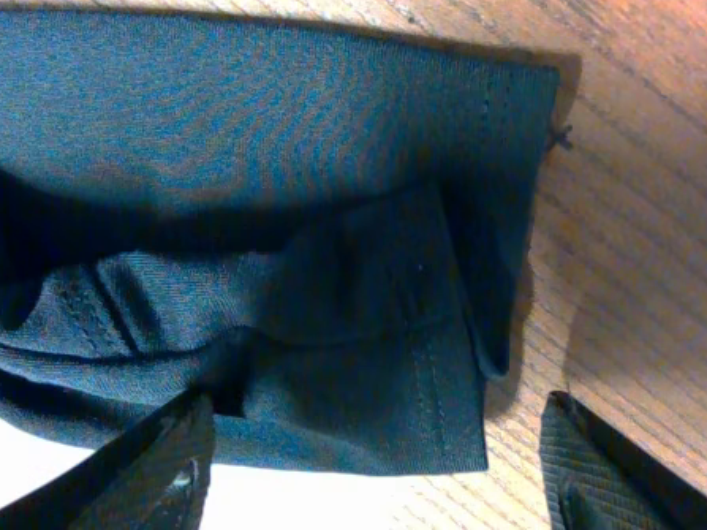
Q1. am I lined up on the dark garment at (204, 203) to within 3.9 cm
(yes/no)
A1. no

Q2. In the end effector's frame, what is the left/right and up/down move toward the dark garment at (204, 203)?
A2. 3.4 cm to the left, 3.6 cm up

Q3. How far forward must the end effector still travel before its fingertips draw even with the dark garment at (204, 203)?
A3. 2.2 cm

